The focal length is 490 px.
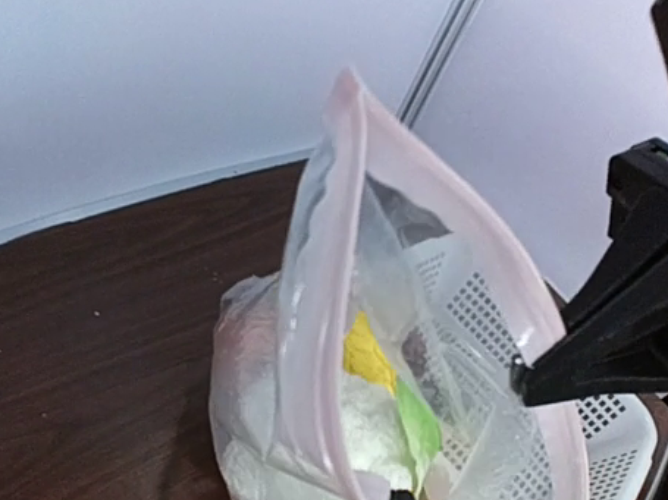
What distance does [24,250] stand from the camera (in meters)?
0.48

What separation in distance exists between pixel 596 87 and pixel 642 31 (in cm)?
11.6

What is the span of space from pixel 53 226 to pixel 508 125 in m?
0.70

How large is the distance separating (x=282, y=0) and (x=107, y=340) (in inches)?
17.06

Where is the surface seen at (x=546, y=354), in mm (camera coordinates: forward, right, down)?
(131, 61, 30)

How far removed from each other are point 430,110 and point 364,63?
0.660 feet

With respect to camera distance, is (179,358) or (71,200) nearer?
(179,358)

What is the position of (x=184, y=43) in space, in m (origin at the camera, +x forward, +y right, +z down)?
(0.508, -0.172, -0.231)

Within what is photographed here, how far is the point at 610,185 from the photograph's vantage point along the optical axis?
0.17 metres

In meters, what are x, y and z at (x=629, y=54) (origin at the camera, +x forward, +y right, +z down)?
(0.599, 0.430, -0.293)

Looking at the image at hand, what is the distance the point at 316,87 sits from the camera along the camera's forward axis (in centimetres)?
70.8

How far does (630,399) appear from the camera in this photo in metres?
0.47

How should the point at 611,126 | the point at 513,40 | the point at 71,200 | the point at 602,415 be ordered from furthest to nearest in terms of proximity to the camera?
the point at 513,40
the point at 611,126
the point at 71,200
the point at 602,415

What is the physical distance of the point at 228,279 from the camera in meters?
0.55

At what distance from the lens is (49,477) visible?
1.120 ft

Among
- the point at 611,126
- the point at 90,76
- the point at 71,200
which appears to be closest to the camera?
the point at 90,76

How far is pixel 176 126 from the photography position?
58.9 cm

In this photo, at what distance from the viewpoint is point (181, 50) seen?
0.51 meters

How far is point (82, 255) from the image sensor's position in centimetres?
50.6

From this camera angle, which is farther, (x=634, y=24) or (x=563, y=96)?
(x=563, y=96)

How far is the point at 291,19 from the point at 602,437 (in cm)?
63.8

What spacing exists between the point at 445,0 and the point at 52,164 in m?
0.64

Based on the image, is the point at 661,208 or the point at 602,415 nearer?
the point at 661,208
